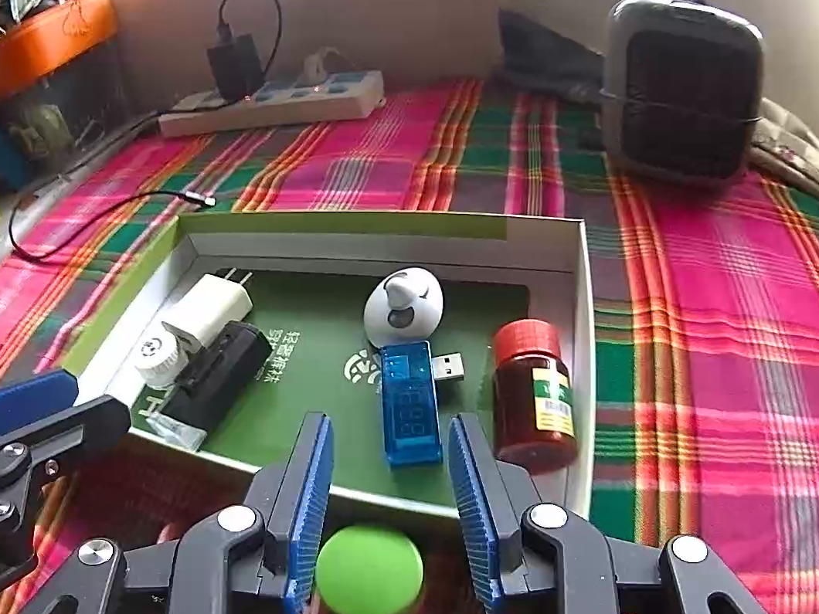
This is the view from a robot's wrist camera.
<question>Of the blue USB meter or the red-lidded jar, which would a left-moving sweep hit last?</question>
<answer>The blue USB meter</answer>
<question>If the photo were mistakenly rotated 180 degrees and then flipped left-to-right, which side of centre would the red-lidded jar be on, right or left?</question>
<answer>Right</answer>
